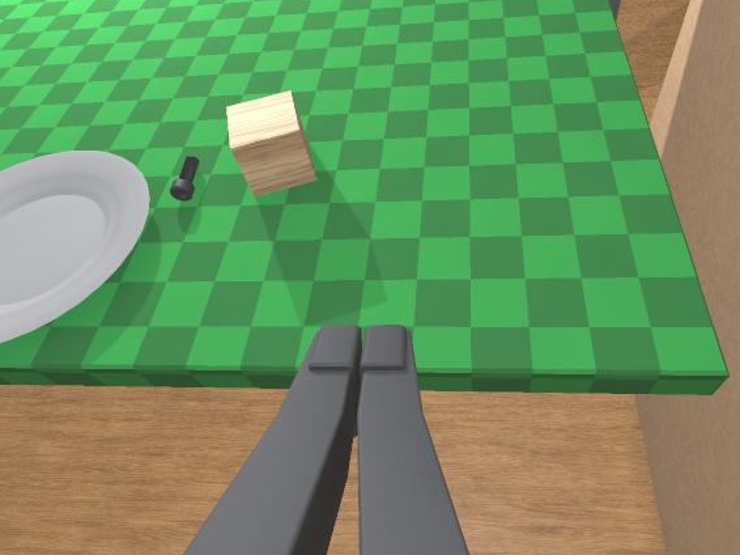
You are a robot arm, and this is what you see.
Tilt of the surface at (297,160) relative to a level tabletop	90 degrees
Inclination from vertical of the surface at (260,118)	90 degrees
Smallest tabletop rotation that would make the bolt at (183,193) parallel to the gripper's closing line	89 degrees
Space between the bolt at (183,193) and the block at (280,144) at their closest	37 millimetres
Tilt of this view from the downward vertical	36 degrees
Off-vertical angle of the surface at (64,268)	89 degrees
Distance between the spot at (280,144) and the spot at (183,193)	89 millimetres
